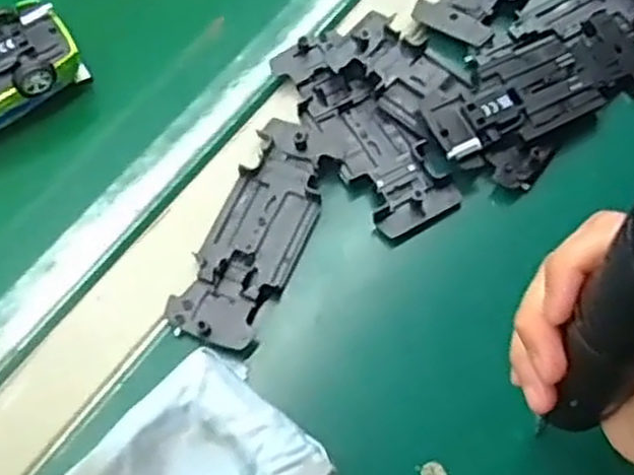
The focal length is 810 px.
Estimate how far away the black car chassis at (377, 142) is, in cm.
43.0
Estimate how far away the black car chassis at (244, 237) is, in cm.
41.0
